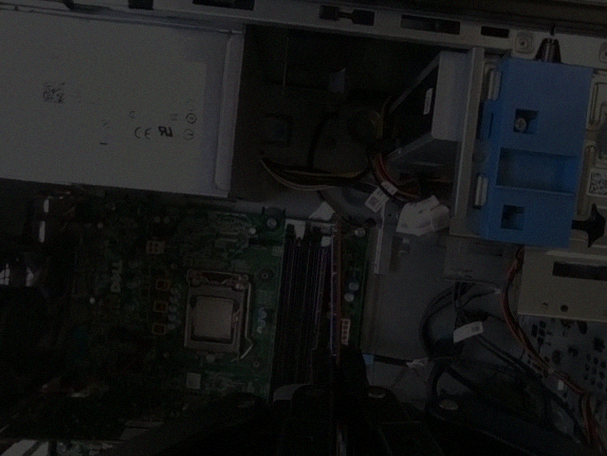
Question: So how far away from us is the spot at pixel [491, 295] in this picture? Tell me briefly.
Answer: Looks like 36.5 cm.

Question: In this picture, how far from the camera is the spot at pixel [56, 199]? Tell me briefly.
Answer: Approximately 28.9 cm.

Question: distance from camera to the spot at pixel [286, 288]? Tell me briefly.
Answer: It's about 33.8 cm away.

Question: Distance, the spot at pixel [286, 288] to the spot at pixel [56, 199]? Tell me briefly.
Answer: About 17.9 cm.

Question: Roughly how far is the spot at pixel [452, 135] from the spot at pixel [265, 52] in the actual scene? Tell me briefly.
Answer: I get 11.4 cm.

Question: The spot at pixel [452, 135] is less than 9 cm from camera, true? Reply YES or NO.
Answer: NO

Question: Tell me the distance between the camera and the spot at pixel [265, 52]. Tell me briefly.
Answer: 23.6 cm or so.

